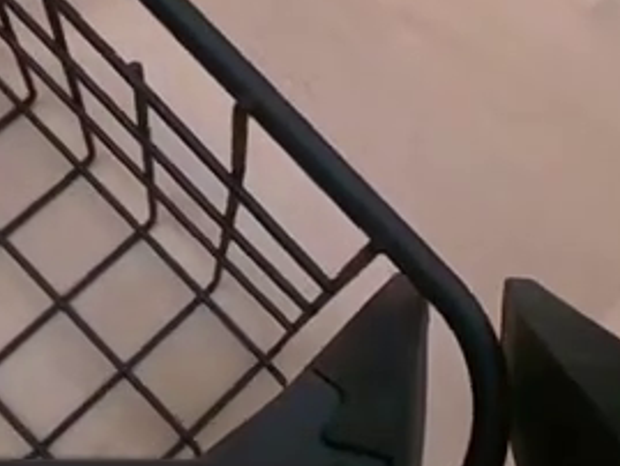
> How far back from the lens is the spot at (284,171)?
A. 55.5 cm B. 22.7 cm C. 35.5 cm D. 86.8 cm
B
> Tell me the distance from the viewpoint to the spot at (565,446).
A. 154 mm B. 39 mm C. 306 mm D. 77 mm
D
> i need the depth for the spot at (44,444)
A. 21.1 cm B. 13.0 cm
A
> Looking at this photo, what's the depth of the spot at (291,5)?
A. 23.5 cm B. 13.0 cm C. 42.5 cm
A
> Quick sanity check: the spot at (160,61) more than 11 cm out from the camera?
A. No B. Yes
B
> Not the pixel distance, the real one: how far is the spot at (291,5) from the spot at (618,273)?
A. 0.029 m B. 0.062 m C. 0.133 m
C
